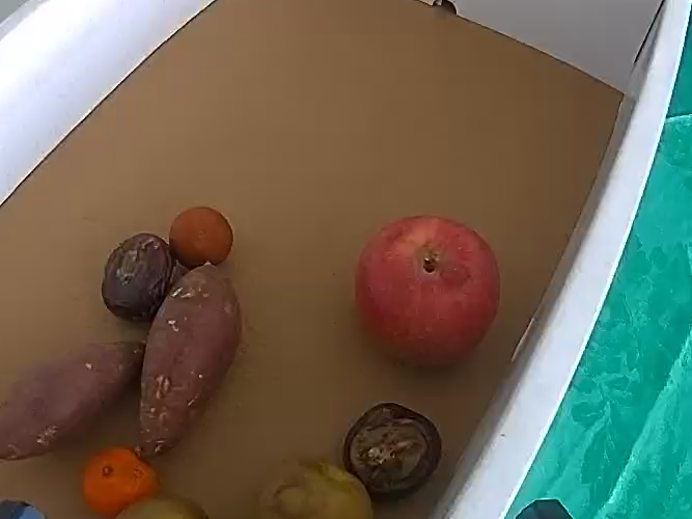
Q: Scanning the image like a line of Arabic text, which would you come to first, the red apple or the yellow fruit at x=314, y=516?
A: the red apple
Q: From the camera's view, which way should the red apple not be slid if it is meant to get closer to the yellow fruit at x=314, y=516 sideways: right or left?
A: right
